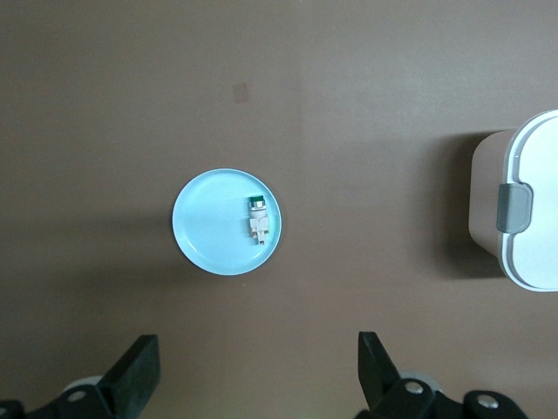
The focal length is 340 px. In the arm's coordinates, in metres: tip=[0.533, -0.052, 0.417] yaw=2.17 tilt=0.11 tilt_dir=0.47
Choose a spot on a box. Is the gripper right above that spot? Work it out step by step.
Box: at (532, 219)
Going straight down, the gripper lands at: (279, 201)
Error right in the picture ≈ 0.327 m
Error up in the picture ≈ -0.005 m
Picture right, in the arm's axes = (cos(yaw), sin(yaw)) = (cos(2.17), sin(2.17)) = (-0.564, 0.826)
Picture up, in the arm's axes = (-sin(yaw), cos(yaw)) = (-0.826, -0.564)
Move = error right × picture right + error up × picture up = 0.327 × (-0.564, 0.826) + (-0.005) × (-0.826, -0.564) = (-0.180, 0.273) m
New position = tip + move = (0.533, -0.052) + (-0.180, 0.273) = (0.353, 0.221) m
Distance to move = √((-0.180)² + 0.273²) = 0.327 m
Lined up (within 0.02 m)? 0.327 ≥ 0.02, so no
